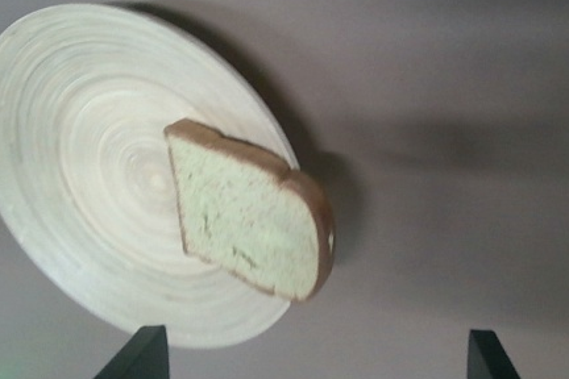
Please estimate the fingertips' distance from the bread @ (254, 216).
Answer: Estimated at 203 mm.
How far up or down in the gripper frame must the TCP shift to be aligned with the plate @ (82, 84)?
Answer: A correction of 88 mm up.
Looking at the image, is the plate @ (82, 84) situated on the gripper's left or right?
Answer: Left, I think.
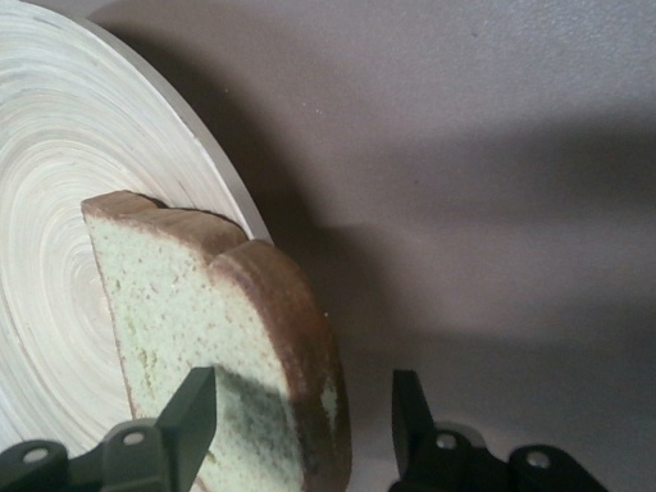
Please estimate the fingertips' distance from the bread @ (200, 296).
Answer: Estimated at 49 mm.
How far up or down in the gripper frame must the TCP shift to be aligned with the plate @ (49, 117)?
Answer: A correction of 98 mm up.
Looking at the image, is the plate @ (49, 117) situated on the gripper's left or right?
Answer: Left, I think.
